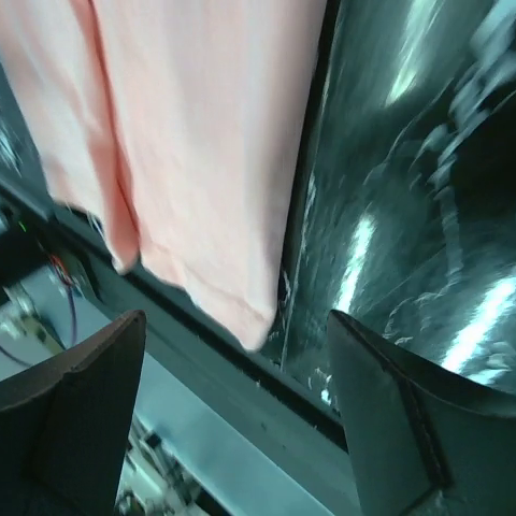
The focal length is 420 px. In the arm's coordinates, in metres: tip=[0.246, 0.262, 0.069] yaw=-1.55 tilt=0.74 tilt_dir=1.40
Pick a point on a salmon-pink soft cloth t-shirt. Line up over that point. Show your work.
Salmon-pink soft cloth t-shirt: pixel (162, 106)
Where the gripper would land: (323, 241)
Gap right in the image: about -0.086 m
Gap up in the image: about 0.038 m
Image right, in the arm's axes = (cos(yaw), sin(yaw)) = (cos(-1.55), sin(-1.55)) = (0.021, -1.000)
Image up, in the arm's axes = (-sin(yaw), cos(yaw)) = (1.000, 0.021)
Move = gap right * image right + gap up * image up = -0.086 * (0.021, -1.000) + 0.038 * (1.000, 0.021) = (0.036, 0.087) m
New position = tip + move = (0.246, 0.262) + (0.036, 0.087) = (0.282, 0.349) m
Length of the move = sqrt(0.036^2 + 0.087^2) = 0.094 m
Lined up to begin with (within 0.02 m)? 0.094 >= 0.02, so no
